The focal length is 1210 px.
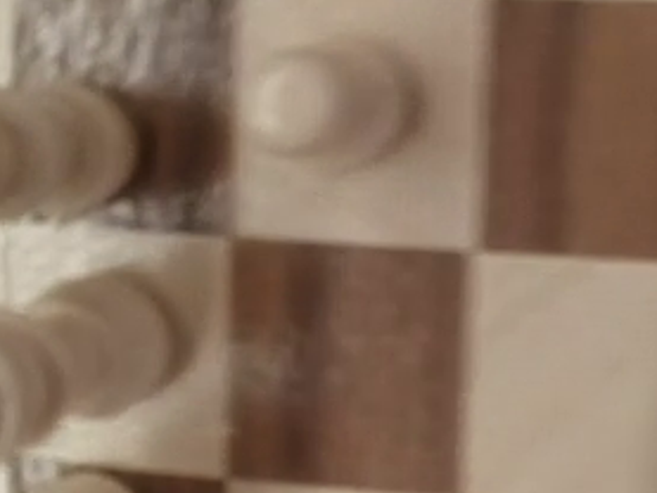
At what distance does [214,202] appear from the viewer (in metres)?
0.149

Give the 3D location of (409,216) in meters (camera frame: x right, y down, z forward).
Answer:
(0.010, -0.004, 0.144)

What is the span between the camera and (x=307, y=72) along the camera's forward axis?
4.64 inches

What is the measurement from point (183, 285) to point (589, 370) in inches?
2.00

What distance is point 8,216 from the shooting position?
0.419 ft

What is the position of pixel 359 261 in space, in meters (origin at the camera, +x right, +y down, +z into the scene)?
(0.004, 0.002, 0.146)

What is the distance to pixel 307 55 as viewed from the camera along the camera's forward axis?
0.120 meters

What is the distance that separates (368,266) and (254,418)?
0.024m

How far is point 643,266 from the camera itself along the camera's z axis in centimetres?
13.9

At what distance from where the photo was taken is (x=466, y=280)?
14.3 centimetres

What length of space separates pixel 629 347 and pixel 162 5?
0.070m

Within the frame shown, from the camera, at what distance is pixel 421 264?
144 millimetres

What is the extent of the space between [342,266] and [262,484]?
0.030 metres

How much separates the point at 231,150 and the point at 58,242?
0.085 feet

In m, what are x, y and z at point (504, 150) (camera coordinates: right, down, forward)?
(0.021, -0.011, 0.141)

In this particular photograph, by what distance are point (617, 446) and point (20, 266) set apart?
0.257 ft

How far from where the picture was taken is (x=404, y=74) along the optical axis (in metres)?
0.142

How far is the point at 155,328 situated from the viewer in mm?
147
